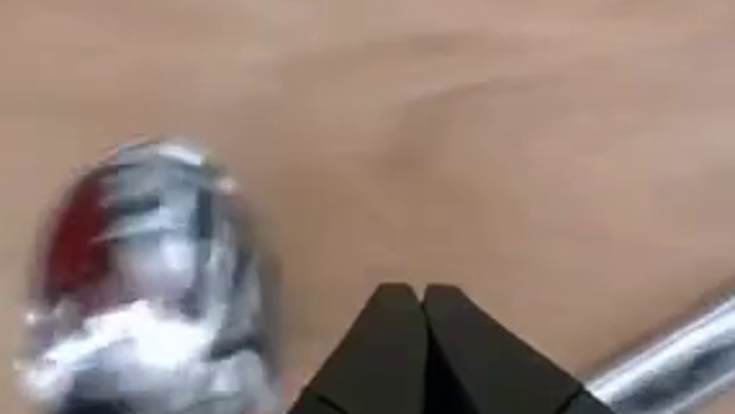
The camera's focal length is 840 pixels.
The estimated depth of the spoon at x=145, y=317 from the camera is 4 inches.
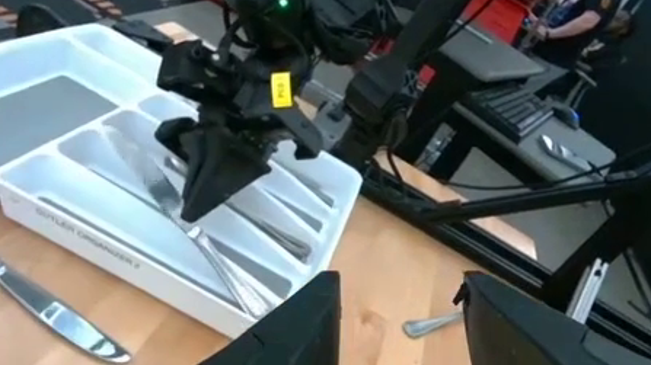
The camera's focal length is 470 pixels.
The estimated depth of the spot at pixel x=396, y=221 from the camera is 26 inches.
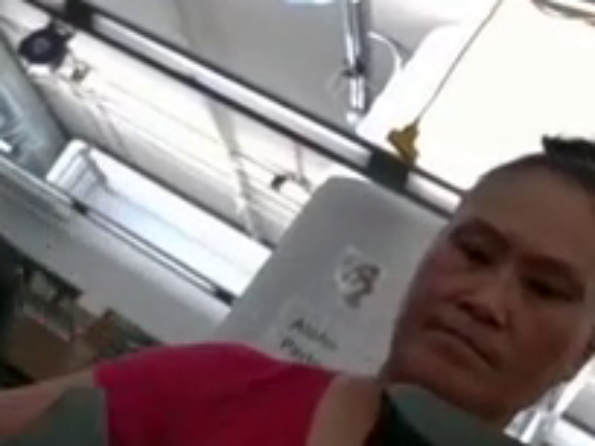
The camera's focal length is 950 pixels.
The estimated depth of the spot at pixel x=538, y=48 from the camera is 112 inches.
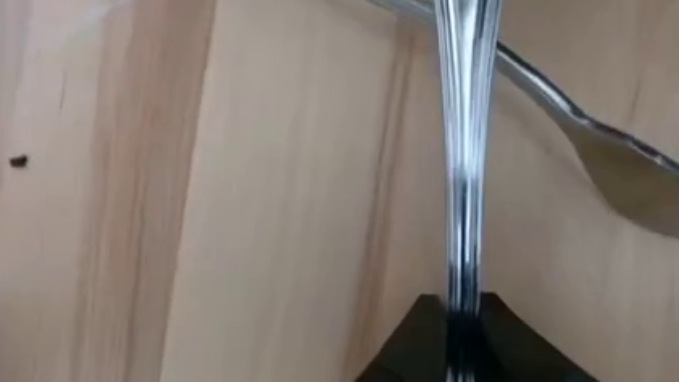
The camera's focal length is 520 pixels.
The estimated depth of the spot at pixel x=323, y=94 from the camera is 4 inches.
